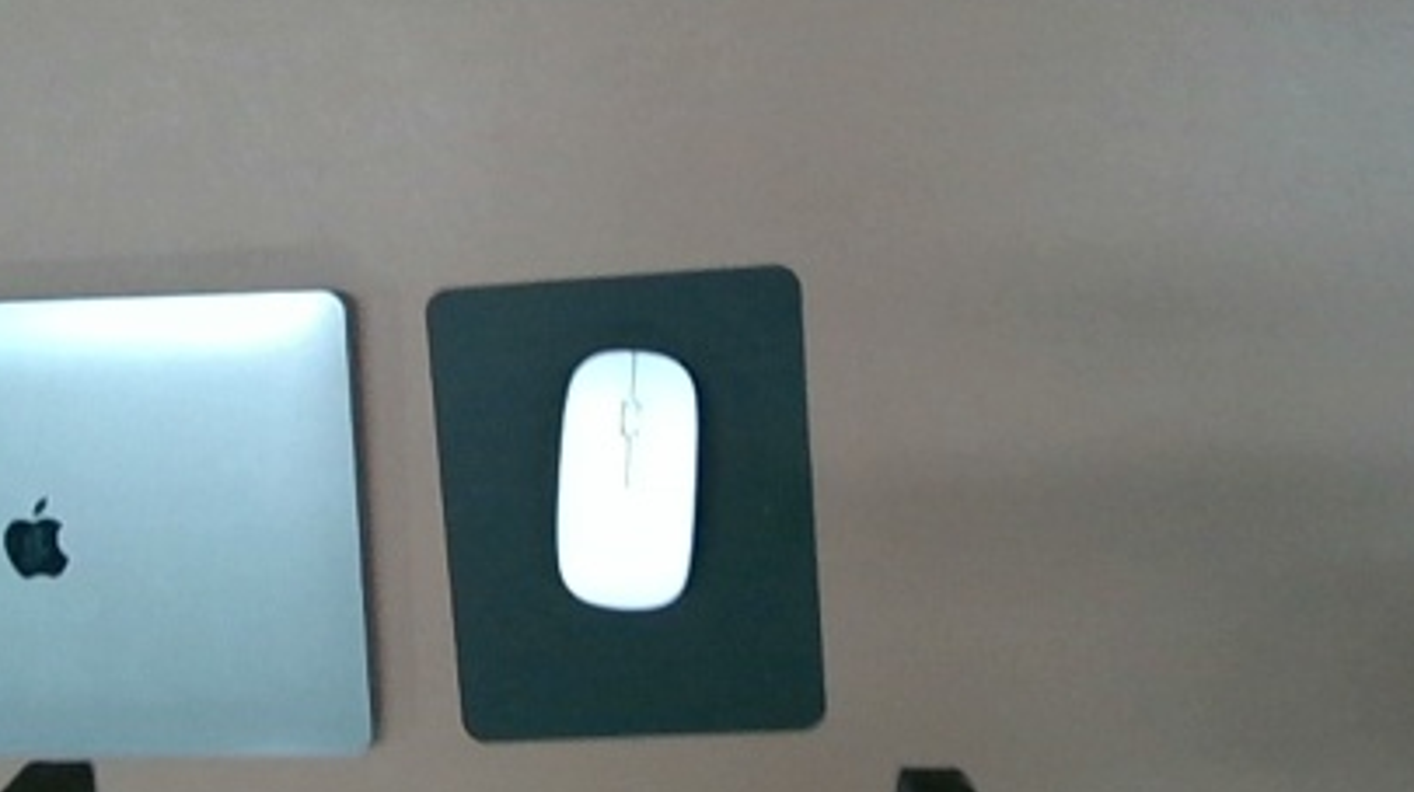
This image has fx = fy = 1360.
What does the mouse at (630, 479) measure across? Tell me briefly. Looks like 5.9 centimeters.
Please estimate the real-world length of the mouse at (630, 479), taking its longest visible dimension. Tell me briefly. 11.4 centimeters end to end.
